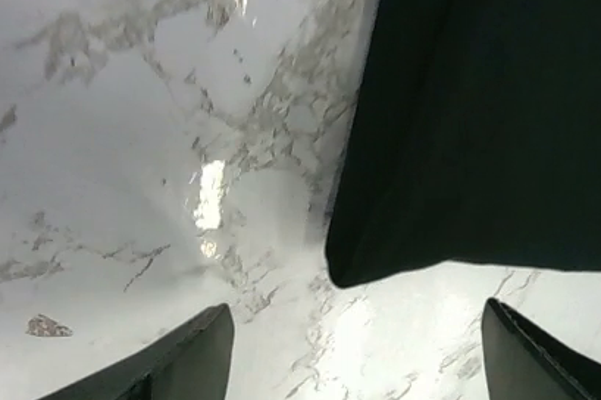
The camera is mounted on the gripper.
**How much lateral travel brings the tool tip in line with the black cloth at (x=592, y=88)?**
8 cm to the right.

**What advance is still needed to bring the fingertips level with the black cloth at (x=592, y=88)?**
Around 7 cm.

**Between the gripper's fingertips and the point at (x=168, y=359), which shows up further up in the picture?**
The gripper's fingertips.

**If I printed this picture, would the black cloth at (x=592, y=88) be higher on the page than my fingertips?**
Yes.

